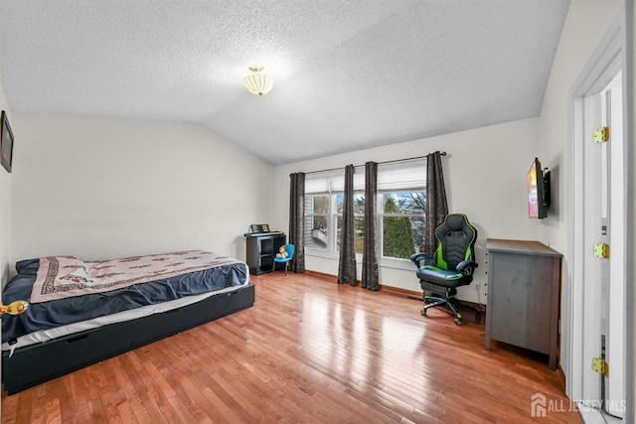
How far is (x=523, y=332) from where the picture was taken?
220cm

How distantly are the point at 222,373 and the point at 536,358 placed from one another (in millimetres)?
2689

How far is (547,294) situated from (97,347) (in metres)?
3.81

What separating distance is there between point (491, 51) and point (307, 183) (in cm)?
370

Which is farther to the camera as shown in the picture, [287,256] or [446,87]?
[287,256]

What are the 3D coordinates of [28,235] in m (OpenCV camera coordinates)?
(-3.64, 0.30, 3.19)

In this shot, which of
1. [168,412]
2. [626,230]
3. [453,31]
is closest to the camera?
[626,230]

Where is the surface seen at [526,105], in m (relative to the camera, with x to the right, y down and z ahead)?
(2.34, -1.19, 2.85)

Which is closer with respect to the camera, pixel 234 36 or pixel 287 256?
pixel 234 36

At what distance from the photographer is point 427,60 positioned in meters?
2.42

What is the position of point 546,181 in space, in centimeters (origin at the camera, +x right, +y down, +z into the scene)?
(209, -28, 232)

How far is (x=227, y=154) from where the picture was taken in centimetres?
509

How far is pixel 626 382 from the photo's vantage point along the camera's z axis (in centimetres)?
99

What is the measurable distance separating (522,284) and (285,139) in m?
3.89

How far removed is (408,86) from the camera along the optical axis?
282 cm

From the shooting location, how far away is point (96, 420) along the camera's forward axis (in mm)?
1584

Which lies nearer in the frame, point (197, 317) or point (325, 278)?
point (197, 317)

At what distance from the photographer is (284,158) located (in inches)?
215

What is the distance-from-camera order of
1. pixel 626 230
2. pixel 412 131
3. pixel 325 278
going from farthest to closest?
1. pixel 325 278
2. pixel 412 131
3. pixel 626 230

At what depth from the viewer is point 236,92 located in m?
3.34

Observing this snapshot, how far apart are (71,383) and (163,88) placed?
9.93 ft

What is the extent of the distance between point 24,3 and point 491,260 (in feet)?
13.4

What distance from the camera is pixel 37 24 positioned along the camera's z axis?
1876 millimetres
